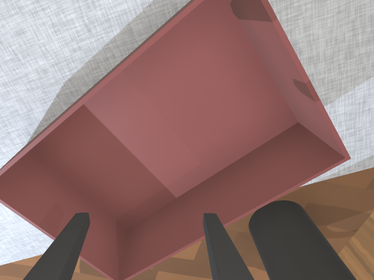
Is point (x=22, y=272) nearer the camera than point (x=259, y=150) is? (yes/no) Answer: no
What margin of depth does the mug at (x=297, y=250) have over point (x=22, y=13)? Reply in plain English. Answer: Relative to point (x=22, y=13), the mug at (x=297, y=250) is further back by 0.056 m.
how far away is the bin at (x=177, y=138) from the camera in this shot
Reply in plain English. Answer: The camera sees the bin at (x=177, y=138) at a depth of 0.243 m.
